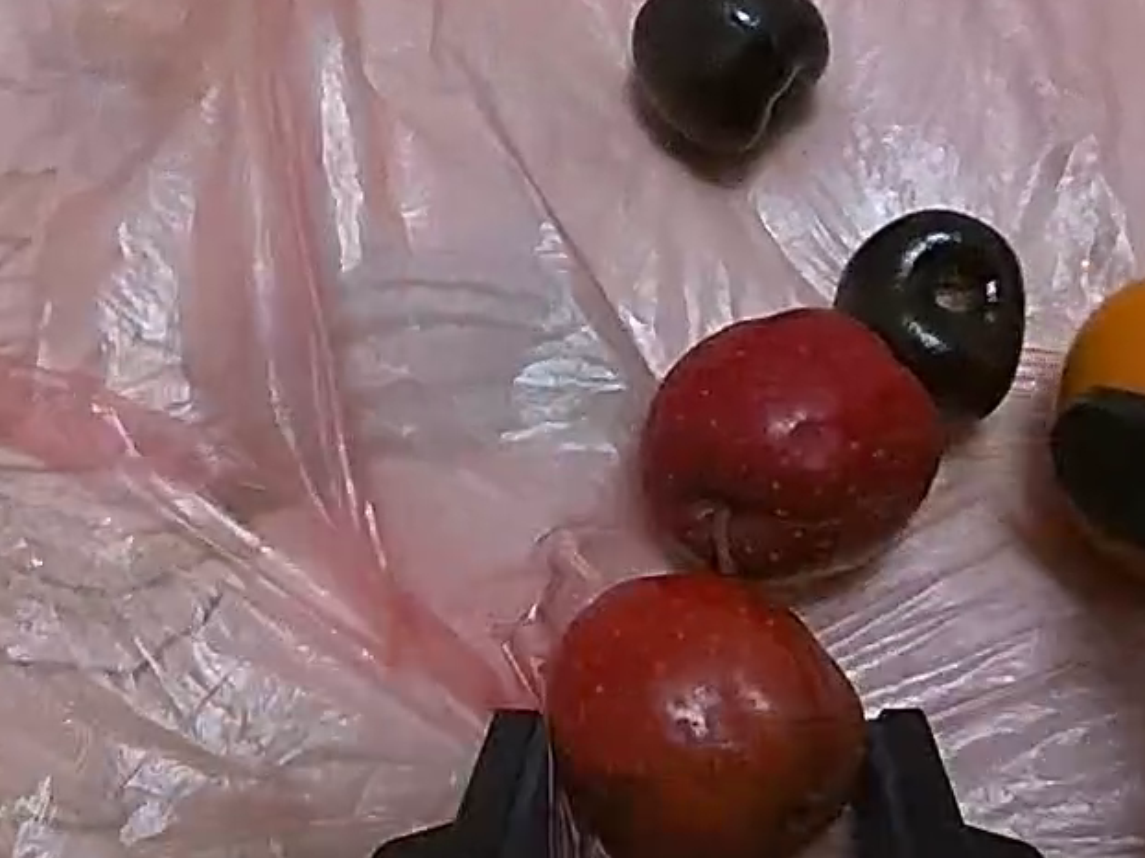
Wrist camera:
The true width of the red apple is 3 centimeters.
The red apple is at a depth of 10 centimeters.
